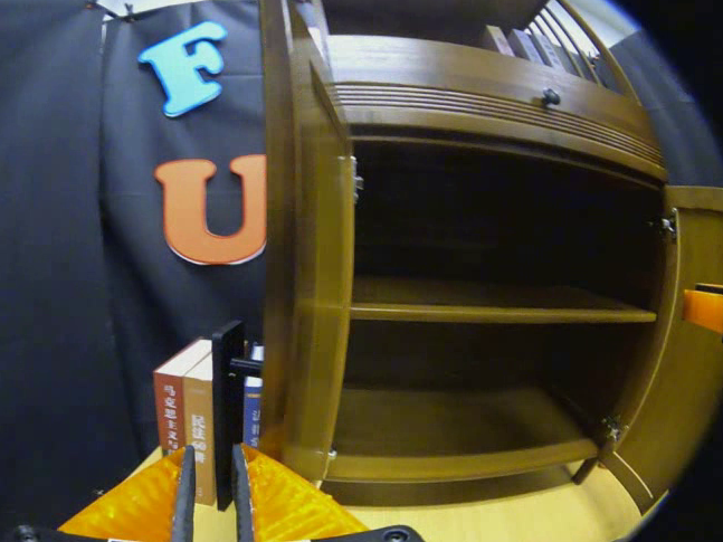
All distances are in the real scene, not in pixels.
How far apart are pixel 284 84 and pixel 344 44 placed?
32.4 cm

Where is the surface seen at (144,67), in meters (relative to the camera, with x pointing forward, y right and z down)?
(0.717, -0.527, -0.678)

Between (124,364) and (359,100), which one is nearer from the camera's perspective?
(359,100)

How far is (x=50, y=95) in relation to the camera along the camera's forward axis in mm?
499

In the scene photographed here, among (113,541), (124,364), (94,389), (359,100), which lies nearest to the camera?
(113,541)

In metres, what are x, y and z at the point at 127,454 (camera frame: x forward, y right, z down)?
(0.719, -0.608, 0.601)

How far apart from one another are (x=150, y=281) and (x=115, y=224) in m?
0.190

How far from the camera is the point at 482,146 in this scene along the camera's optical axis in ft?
1.218

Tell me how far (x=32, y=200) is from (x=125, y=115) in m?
0.365

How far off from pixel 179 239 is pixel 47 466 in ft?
2.397

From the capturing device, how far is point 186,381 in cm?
36.2

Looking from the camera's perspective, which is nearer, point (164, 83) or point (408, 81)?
point (408, 81)

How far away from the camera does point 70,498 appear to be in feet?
1.632

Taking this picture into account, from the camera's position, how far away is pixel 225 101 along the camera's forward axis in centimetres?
75.9

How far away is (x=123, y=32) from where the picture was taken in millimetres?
686

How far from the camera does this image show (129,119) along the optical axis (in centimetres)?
69.5

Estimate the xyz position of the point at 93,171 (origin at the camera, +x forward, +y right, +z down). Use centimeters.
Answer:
(65.2, -61.7, -29.7)

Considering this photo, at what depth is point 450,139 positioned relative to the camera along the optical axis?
367 millimetres

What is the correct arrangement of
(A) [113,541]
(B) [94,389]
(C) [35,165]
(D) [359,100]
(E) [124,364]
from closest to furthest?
1. (A) [113,541]
2. (D) [359,100]
3. (C) [35,165]
4. (B) [94,389]
5. (E) [124,364]

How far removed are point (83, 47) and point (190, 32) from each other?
313 millimetres

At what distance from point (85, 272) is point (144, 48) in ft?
2.563

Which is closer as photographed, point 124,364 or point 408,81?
point 408,81

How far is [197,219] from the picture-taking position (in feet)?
2.481
